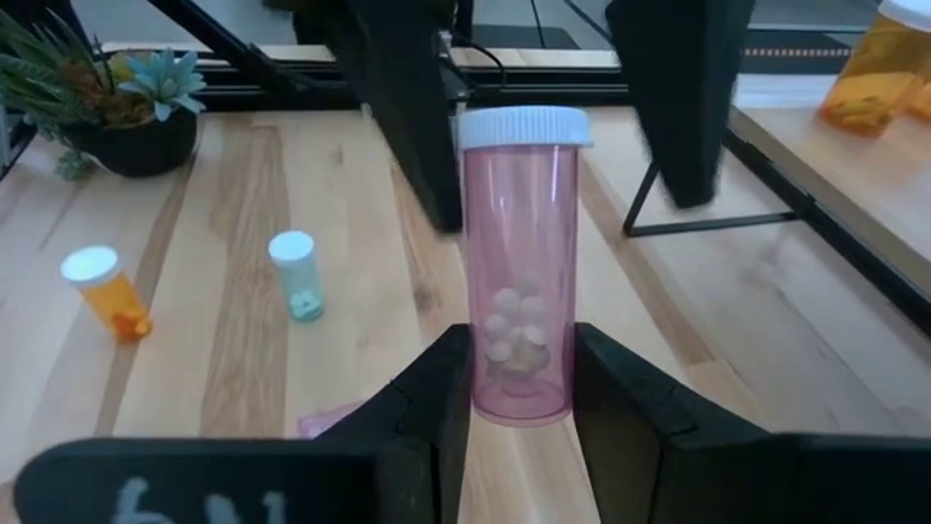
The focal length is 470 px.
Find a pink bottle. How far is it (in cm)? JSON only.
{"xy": [521, 143], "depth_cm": 8.5}
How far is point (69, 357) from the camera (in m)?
0.28
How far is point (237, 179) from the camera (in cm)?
42.2
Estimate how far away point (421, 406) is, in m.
0.07
